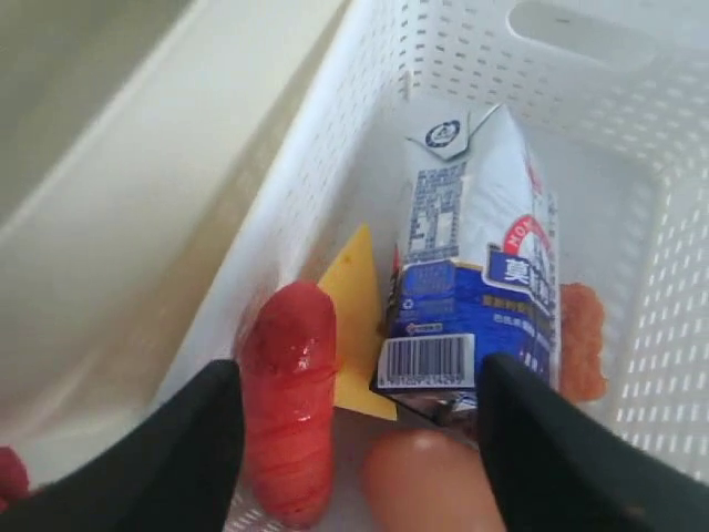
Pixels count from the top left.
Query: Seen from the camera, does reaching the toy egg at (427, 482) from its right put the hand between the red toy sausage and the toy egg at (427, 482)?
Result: no
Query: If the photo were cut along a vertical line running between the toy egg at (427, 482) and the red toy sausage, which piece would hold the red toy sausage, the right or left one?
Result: left
